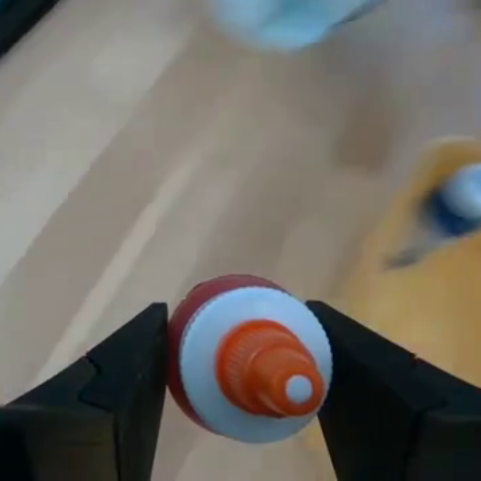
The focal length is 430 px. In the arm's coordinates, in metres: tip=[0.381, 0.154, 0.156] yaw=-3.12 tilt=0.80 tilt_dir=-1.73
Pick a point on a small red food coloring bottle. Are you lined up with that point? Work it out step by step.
Small red food coloring bottle: at (250, 360)
Spot straight below the gripper: (240, 320)
Offset right in the picture ≈ -0.008 m (measured parallel to the ground, though from here the point appears right of the landing spot)
Offset up in the picture ≈ -0.017 m
Picture right, in the arm's axes = (cos(yaw), sin(yaw)) = (cos(-3.12), sin(-3.12)) = (-1.000, -0.022)
Picture up, in the arm's axes = (-sin(yaw), cos(yaw)) = (0.022, -1.000)
Move = offset right · picture right + offset up · picture up = -0.008 · (-1.000, -0.022) + (-0.017) · (0.022, -1.000) = (0.008, 0.017) m
New position = tip + move = (0.381, 0.154) + (0.008, 0.017) = (0.389, 0.171) m
Length of the move = √(0.008² + 0.017²) = 0.019 m
Lined up (within 0.02 m)? 0.019 < 0.02, so yes
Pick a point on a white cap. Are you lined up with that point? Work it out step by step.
White cap: at (199, 381)
Spot straight below the gripper: (240, 320)
Offset right in the picture ≈ -0.014 m
Offset up in the picture ≈ -0.019 m
Picture right, in the arm's axes = (cos(yaw), sin(yaw)) = (cos(-3.12), sin(-3.12)) = (-1.000, -0.022)
Picture up, in the arm's axes = (-sin(yaw), cos(yaw)) = (0.022, -1.000)
Move = offset right · picture right + offset up · picture up = -0.014 · (-1.000, -0.022) + (-0.019) · (0.022, -1.000) = (0.014, 0.019) m
New position = tip + move = (0.381, 0.154) + (0.014, 0.019) = (0.395, 0.173) m
Length of the move = √(0.014² + 0.019²) = 0.024 m
Lined up (within 0.02 m)? 0.024 ≥ 0.02, so no
